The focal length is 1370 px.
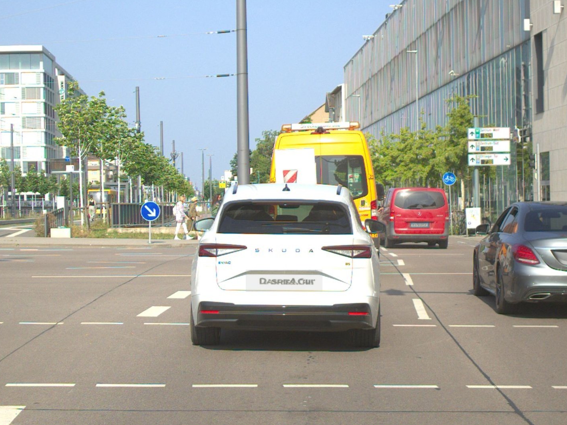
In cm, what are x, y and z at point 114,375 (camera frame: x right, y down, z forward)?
(-141, 135, 1135)

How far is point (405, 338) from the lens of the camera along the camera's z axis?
1449cm

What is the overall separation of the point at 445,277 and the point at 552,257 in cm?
857

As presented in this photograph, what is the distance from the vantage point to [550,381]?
1123cm

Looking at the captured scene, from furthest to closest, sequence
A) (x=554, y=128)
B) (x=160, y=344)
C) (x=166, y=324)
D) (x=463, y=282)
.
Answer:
(x=554, y=128), (x=463, y=282), (x=166, y=324), (x=160, y=344)

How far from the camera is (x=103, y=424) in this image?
9047 mm

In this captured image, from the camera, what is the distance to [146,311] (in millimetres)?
17235

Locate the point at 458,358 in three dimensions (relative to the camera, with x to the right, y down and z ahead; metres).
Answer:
(1.64, 1.36, 12.88)

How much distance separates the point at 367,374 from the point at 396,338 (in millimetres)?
2948

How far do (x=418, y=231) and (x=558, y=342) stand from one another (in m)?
26.1

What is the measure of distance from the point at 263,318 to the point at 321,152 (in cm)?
1140

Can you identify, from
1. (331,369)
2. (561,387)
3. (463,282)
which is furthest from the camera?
(463,282)

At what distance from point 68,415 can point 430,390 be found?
2893mm

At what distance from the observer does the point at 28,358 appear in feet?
40.8

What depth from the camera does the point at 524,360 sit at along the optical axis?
1255 centimetres

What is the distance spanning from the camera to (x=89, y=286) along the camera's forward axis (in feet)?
71.5

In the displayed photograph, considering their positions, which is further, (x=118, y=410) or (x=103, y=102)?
(x=103, y=102)

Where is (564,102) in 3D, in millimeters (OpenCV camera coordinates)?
(12440, -4858, 61051)

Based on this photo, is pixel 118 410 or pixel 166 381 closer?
pixel 118 410

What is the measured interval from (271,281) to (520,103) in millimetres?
61058

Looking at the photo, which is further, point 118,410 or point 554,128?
point 554,128

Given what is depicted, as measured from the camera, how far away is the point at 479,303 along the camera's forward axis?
19.0 metres

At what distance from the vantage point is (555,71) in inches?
2453
